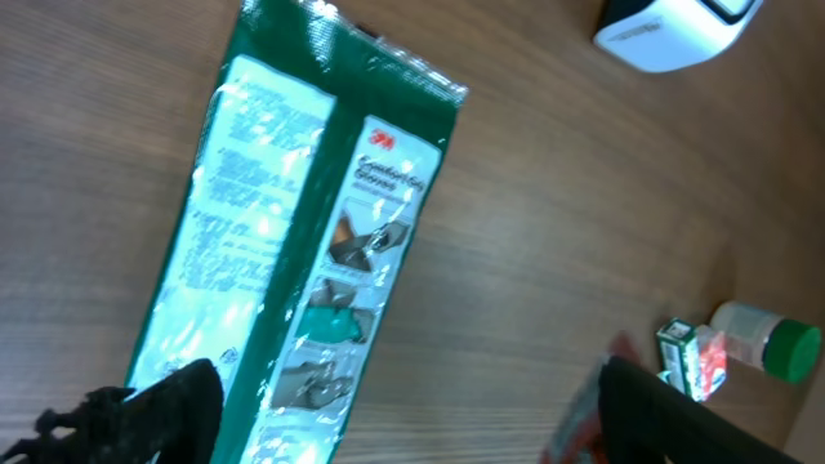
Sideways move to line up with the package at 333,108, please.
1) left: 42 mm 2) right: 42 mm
1)
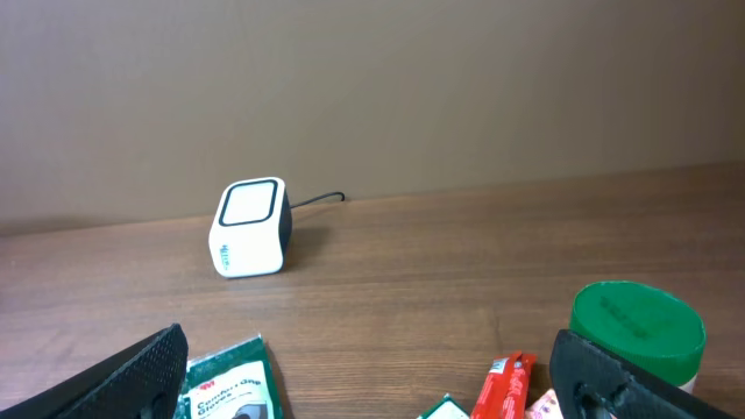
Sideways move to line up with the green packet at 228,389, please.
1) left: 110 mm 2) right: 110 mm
1)
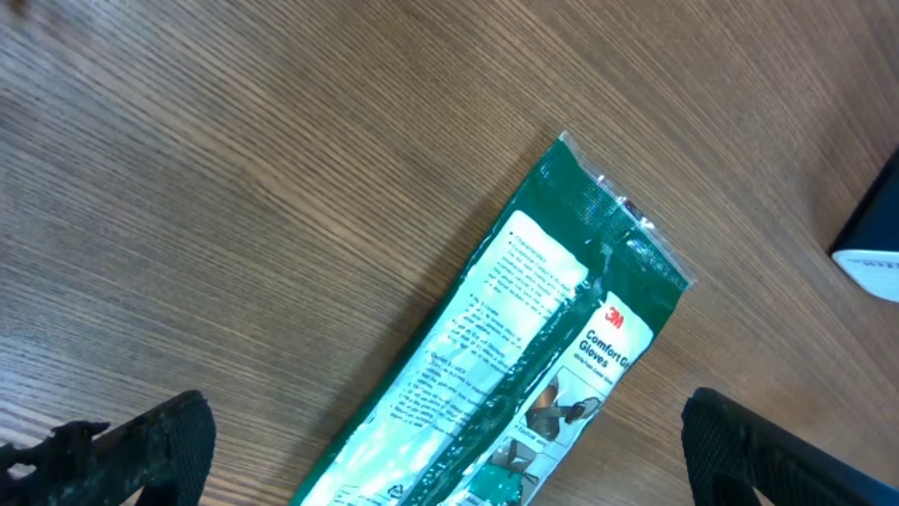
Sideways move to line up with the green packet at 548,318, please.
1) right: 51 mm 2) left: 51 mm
1)
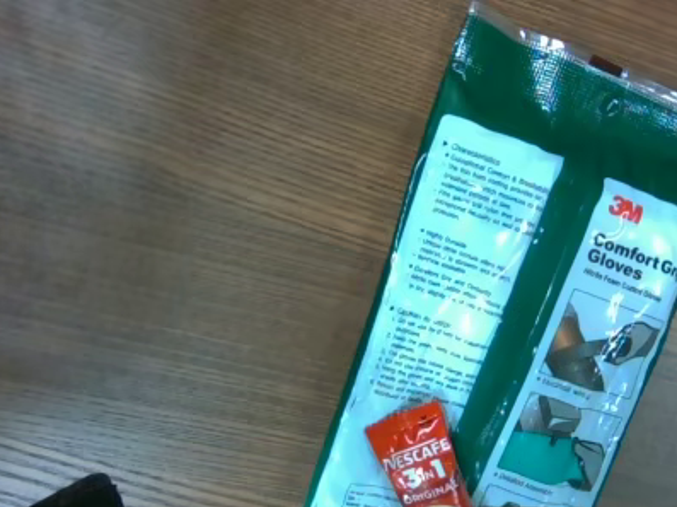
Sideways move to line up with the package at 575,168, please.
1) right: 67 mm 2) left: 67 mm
1)
